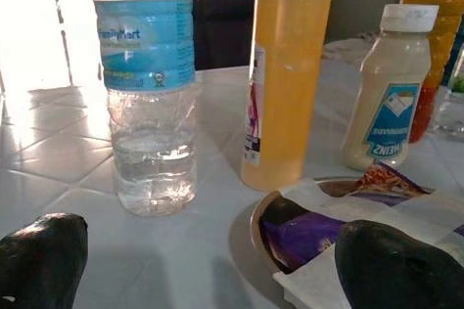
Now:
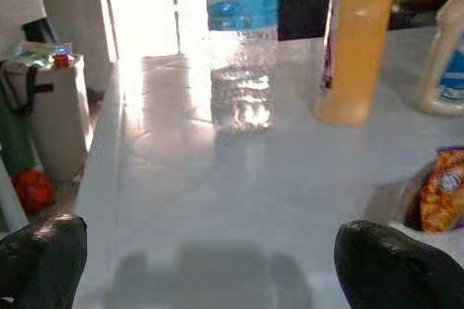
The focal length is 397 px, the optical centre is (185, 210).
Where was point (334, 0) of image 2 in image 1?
[257, 49]
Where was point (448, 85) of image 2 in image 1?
[377, 141]
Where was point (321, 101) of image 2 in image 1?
[248, 162]
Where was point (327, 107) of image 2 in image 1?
[255, 171]
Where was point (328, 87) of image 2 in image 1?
[255, 149]
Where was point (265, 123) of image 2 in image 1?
[186, 197]
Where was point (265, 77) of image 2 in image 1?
[184, 146]
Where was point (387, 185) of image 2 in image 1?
hidden
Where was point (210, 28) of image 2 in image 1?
[110, 86]
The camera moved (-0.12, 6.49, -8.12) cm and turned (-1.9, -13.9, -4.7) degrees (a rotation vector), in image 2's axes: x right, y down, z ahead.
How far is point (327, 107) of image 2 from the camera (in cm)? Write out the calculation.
In image 1: (255, 171)
Lens distortion: small
Corrected for the turn = (255, 171) rotated by (1.9, 13.9, 4.7) degrees = (365, 165)
Parallax in y = 165 - 107 = 58 px
Pixels from centre = 165 - 210 = -45 px
Depth = (focal length · move down - pixels from centre · move ahead) / parallax = (397 · 6.49 - (-45) · (-8.12)) / 58 = (2576.53 - 365.4) / 58 = 2211.13 / 58 = 38.1 cm
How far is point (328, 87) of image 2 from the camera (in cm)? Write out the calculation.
In image 1: (255, 149)
Lens distortion: small
Corrected for the turn = (255, 149) rotated by (1.9, 13.9, 4.7) degrees = (368, 141)
Parallax in y = 141 - 87 = 54 px
Pixels from centre = 141 - 210 = -69 px
Depth = (focal length · move down - pixels from centre · move ahead) / parallax = (397 · 6.49 - (-69) · (-8.12)) / 54 = (2576.53 - 560.28) / 54 = 2016.25 / 54 = 37.3 cm
